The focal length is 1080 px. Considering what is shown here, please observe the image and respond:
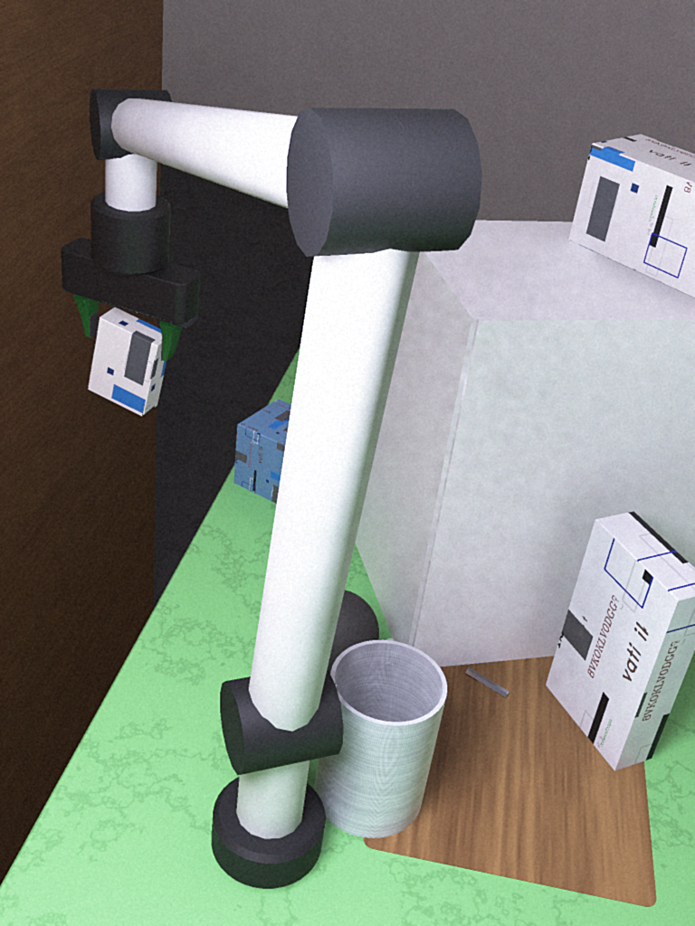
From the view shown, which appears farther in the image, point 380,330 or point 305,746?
point 305,746

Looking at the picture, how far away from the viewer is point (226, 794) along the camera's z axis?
737 millimetres

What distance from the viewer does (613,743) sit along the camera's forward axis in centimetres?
83.4

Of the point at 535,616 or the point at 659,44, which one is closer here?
the point at 535,616

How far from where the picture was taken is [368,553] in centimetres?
99.7

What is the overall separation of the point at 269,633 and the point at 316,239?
256mm

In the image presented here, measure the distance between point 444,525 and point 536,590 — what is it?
119 mm

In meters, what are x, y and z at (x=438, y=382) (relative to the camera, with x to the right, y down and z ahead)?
(0.067, -0.060, 0.797)

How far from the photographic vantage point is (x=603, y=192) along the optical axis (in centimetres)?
83.2

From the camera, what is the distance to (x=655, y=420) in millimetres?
814

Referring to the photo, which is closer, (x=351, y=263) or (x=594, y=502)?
(x=351, y=263)

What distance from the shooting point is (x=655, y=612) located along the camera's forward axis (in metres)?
0.765

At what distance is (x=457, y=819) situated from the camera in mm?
783

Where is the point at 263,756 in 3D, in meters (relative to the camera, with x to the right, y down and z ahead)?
(-0.051, 0.177, 0.650)

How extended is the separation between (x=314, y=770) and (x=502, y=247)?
1.398 feet

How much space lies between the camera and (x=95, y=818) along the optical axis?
75.0 centimetres

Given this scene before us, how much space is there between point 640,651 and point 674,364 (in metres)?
0.211
